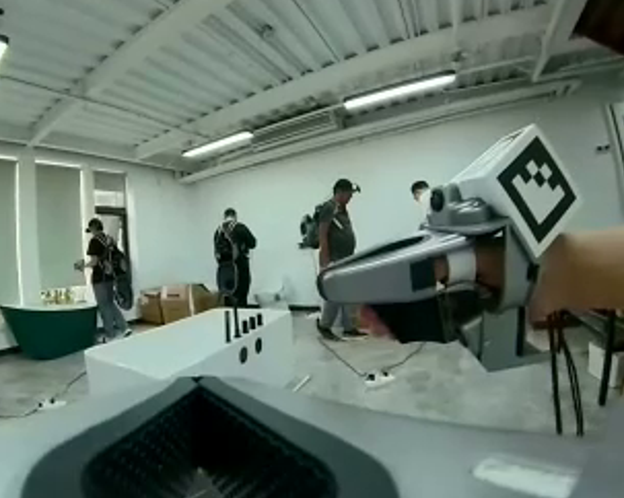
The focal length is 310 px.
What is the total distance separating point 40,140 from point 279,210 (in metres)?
3.68

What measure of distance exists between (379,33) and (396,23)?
19.0 centimetres

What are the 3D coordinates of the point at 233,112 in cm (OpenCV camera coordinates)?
(-88.8, -171.8, 360.6)

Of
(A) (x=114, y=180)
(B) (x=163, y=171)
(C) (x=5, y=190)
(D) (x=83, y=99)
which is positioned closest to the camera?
(D) (x=83, y=99)

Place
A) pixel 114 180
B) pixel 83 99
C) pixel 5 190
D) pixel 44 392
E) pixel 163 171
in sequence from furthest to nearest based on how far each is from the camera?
pixel 163 171, pixel 114 180, pixel 5 190, pixel 83 99, pixel 44 392

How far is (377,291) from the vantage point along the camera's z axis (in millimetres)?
232

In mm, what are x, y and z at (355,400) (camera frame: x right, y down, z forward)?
(343, 1038, 2173)

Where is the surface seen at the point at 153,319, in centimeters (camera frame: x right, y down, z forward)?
(-234.8, 115.0, 429.4)

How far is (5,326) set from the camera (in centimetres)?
239.3

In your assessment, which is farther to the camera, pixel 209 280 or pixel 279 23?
pixel 209 280

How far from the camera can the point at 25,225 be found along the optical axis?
278.4 centimetres

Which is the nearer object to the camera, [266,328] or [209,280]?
[266,328]

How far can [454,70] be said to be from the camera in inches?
114.13

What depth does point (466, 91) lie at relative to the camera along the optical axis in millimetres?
3967

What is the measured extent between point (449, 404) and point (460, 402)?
8.0 cm

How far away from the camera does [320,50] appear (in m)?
2.80

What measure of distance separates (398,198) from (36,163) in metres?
5.03

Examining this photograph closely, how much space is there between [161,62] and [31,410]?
3203mm

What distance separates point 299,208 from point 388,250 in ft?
15.40

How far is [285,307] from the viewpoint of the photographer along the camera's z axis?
484.9 centimetres

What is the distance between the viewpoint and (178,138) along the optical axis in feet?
12.97

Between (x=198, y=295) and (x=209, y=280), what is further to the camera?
(x=209, y=280)

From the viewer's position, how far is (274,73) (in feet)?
10.08
